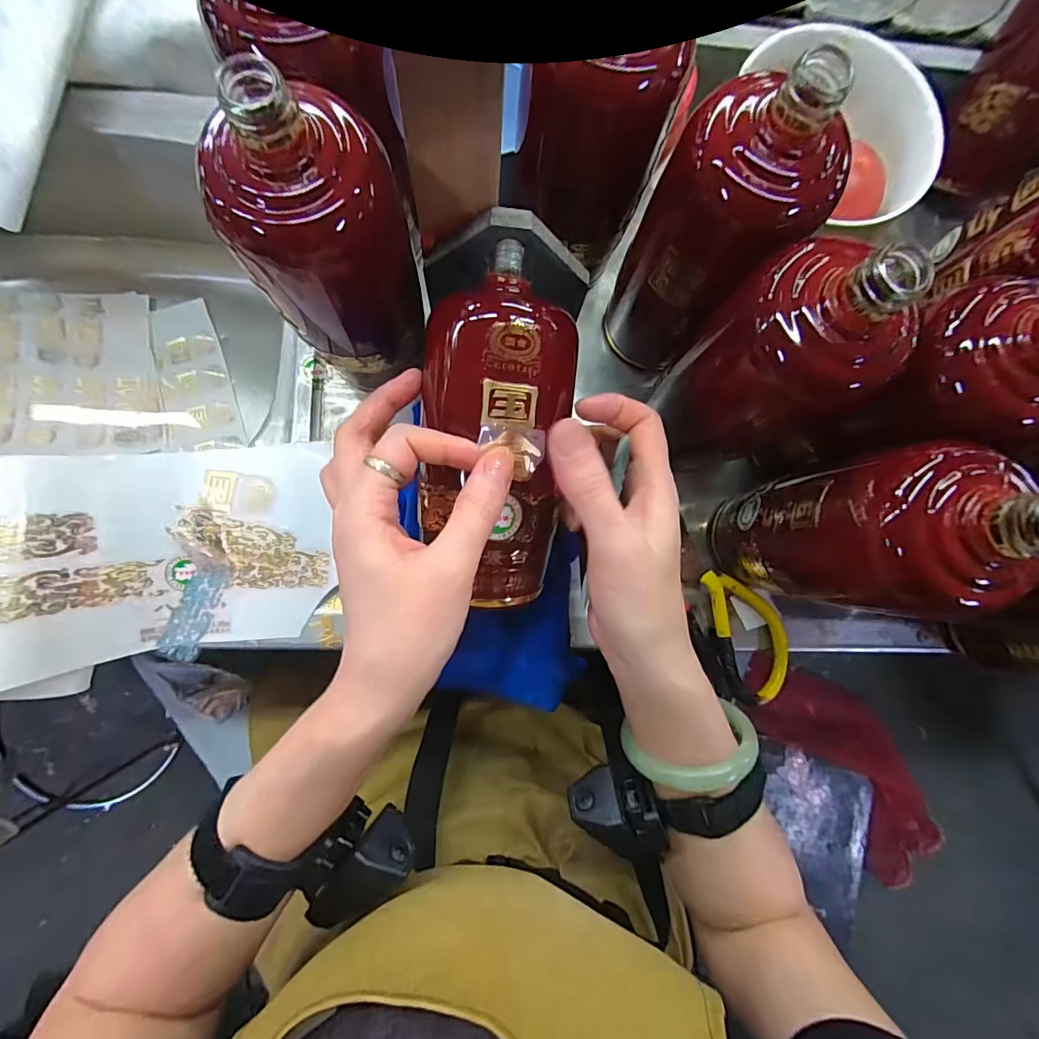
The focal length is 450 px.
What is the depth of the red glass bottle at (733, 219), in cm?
27.1
